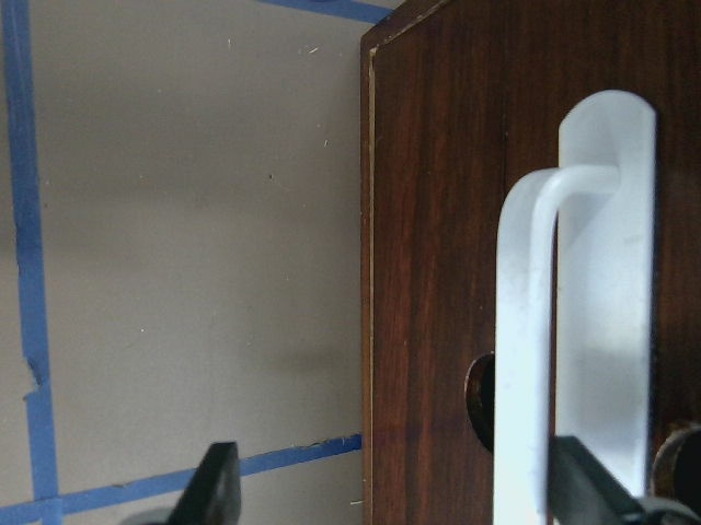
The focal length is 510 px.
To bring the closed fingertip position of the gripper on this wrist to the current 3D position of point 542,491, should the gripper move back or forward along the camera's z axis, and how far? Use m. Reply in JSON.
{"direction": "back", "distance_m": 0.027}

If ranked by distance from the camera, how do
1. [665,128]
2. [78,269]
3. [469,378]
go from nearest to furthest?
[665,128] → [469,378] → [78,269]

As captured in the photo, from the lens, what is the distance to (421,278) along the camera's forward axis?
0.235 m

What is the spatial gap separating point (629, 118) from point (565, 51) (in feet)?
0.125

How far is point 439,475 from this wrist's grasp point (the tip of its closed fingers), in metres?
0.083

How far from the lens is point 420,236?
0.234 metres

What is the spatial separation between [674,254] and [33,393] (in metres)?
0.250

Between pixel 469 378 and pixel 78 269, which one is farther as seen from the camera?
pixel 78 269

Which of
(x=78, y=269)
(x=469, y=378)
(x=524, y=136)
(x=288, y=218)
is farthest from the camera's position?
(x=288, y=218)

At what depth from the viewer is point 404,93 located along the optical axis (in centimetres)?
24.2

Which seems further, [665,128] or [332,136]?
[332,136]

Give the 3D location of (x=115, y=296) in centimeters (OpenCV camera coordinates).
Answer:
(-11.2, 1.8, 23.5)

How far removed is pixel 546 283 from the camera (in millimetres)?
127

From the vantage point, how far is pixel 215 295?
255 millimetres

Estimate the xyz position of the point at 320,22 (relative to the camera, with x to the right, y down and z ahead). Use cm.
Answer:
(-1.9, -12.7, 27.0)

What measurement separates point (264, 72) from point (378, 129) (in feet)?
0.213

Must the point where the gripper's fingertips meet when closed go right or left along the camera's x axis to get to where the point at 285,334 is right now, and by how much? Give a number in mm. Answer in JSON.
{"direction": "left", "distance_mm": 49}

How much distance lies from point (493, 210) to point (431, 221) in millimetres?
41

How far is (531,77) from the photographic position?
17.0 cm

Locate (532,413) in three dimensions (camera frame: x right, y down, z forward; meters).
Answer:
(0.045, 0.040, 0.130)

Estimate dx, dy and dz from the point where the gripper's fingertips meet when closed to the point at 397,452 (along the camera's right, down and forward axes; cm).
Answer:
(1.0, 4.0, 10.1)

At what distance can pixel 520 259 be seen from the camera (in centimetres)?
12.9

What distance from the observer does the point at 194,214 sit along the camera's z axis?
24.8 centimetres

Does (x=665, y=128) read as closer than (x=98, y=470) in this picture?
Yes

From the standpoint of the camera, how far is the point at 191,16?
0.242 meters

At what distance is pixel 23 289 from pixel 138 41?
12.3cm

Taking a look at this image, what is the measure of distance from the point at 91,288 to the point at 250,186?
88 millimetres
